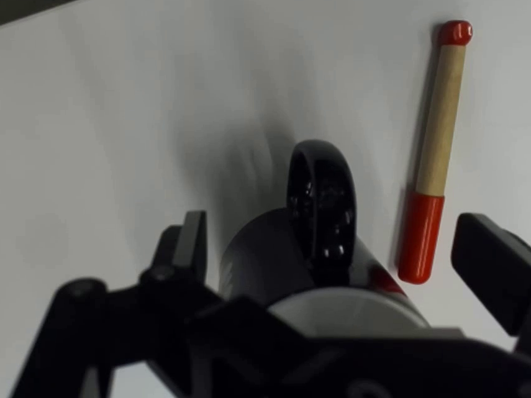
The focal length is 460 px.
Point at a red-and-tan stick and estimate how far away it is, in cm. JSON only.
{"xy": [425, 207], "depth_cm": 24.6}
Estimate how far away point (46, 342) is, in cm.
9.2
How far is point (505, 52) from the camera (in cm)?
24.7
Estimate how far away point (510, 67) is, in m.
0.248
